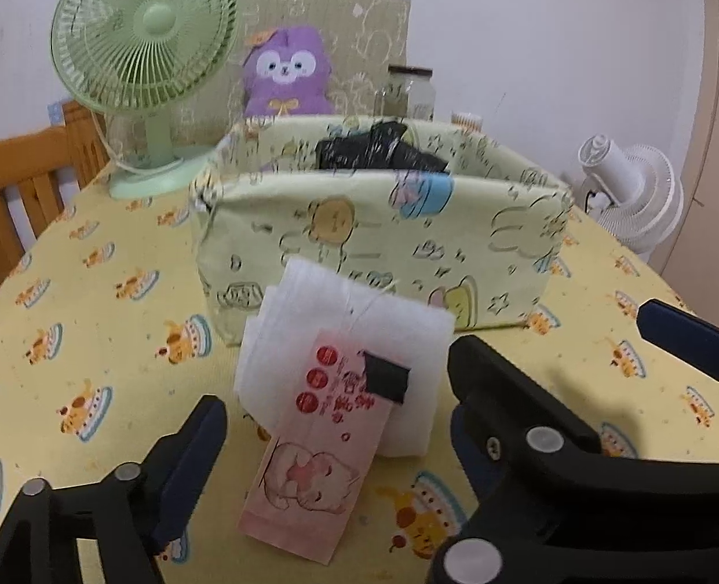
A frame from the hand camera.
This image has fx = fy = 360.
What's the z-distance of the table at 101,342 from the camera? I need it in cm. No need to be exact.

18 centimeters

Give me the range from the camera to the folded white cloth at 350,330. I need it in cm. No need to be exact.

15 centimeters

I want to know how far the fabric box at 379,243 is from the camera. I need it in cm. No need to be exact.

16 centimeters

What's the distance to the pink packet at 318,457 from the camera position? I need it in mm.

125 millimeters

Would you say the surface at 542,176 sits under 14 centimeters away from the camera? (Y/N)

N

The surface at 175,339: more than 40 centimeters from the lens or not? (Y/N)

N

